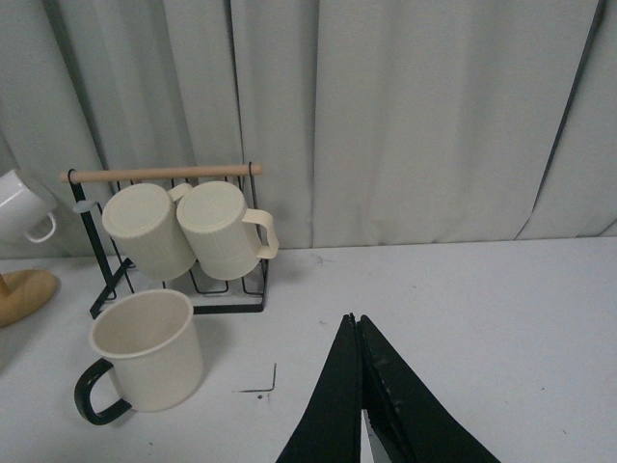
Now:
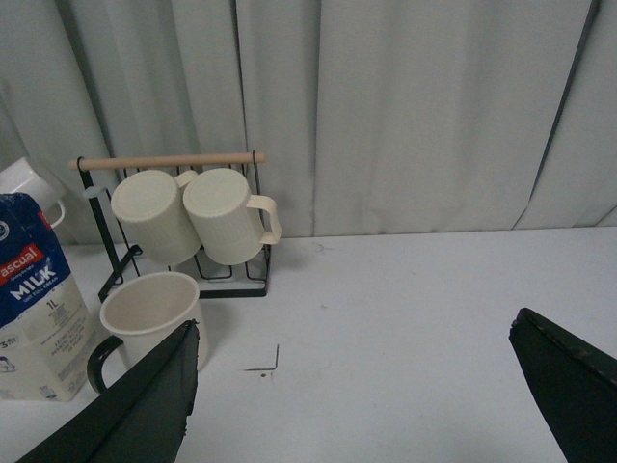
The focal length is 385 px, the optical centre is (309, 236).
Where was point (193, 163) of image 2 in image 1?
[188, 175]
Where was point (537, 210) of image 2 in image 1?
[540, 220]
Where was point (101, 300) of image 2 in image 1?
[93, 317]
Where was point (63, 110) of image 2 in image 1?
[53, 121]
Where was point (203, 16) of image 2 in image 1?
[198, 25]
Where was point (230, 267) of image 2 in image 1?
[226, 282]
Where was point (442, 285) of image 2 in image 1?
[445, 298]
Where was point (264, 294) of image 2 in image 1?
[261, 309]
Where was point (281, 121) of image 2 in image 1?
[278, 131]
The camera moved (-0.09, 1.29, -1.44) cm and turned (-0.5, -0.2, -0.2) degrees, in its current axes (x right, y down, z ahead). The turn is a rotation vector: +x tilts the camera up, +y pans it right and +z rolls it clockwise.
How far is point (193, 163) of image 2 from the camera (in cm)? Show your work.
In image 1: (188, 175)
Lens distortion: small
Without the rotation = (188, 175) rotated by (0.5, 0.2, 0.2) degrees = (190, 171)
Parallax in y = 171 - 163 = 8 px, too small to triangulate
Depth by eye ~ 48.3 cm
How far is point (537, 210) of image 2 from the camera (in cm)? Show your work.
In image 1: (540, 220)
Lens distortion: small
Without the rotation = (540, 220) rotated by (0.5, 0.2, 0.2) degrees = (542, 217)
Parallax in y = 217 - 210 = 7 px, too small to triangulate
Depth by eye ~ 62.2 cm
